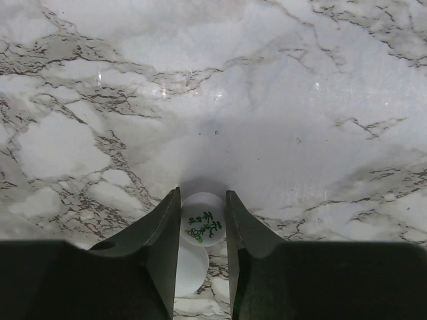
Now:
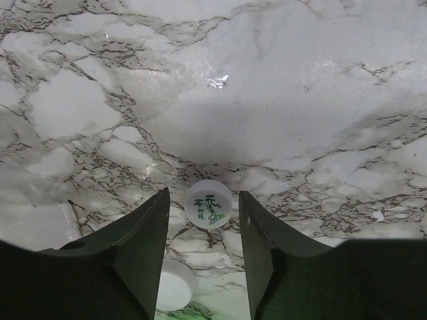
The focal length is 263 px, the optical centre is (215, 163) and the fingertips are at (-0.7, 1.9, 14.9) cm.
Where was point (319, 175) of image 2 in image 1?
[311, 225]
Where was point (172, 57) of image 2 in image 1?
[164, 105]
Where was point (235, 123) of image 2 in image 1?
[227, 171]
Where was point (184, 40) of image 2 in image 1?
[176, 89]
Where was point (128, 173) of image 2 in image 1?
[116, 215]
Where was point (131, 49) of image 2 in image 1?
[123, 95]
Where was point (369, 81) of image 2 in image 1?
[361, 135]
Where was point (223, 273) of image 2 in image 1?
[211, 319]
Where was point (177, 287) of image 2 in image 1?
out of view
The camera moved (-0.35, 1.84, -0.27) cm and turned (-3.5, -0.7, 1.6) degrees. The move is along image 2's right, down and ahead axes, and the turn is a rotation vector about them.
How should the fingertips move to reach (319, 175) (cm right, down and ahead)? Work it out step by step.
Same point in image 1: (311, 225)
Lens distortion: small
Without the rotation = (311, 225) rotated by (3.5, 0.7, -1.6) degrees = (315, 206)
Parallax in y = 206 - 175 = 31 px
Pixels from centre = 206 - 163 = 43 px
Depth = (focal length * move down - pixels from centre * move ahead) / parallax = (263 * 1.84 - 43 * (-0.27)) / 31 = (483.92 - (-11.61)) / 31 = 495.53 / 31 = 16.0 cm
Right of the camera = (x - centre x) * depth / focal length = (319 - 215) * 16.0 / 263 = 6.3 cm
Down from the camera = (y - centre y) * depth / focal length = (175 - 163) * 16.0 / 263 = 0.7 cm
From the fingertips = (right, down, depth) - fingertips = (6.3, 0.7, 16.0) - (-0.7, 1.9, 14.9) = (7.0, -1.2, 1.1) cm
Between the fingers? no
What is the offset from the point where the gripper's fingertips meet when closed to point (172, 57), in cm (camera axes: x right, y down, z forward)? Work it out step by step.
Same point in image 1: (164, 105)
Lens distortion: small
Without the rotation = (164, 105) rotated by (3.5, 0.7, -1.6) degrees = (165, 89)
Parallax in y = 89 - 57 = 32 px
Pixels from centre = 89 - 163 = -74 px
Depth = (focal length * move down - pixels from centre * move ahead) / parallax = (263 * 1.84 - (-74) * (-0.27)) / 32 = (483.92 - 19.98) / 32 = 463.94 / 32 = 14.5 cm
Right of the camera = (x - centre x) * depth / focal length = (172 - 215) * 14.5 / 263 = -2.4 cm
Down from the camera = (y - centre y) * depth / focal length = (57 - 163) * 14.5 / 263 = -5.8 cm
From the fingertips = (right, down, depth) - fingertips = (-2.4, -5.8, 14.5) - (-0.7, 1.9, 14.9) = (-1.7, -7.7, -0.4) cm
Between the fingers? no
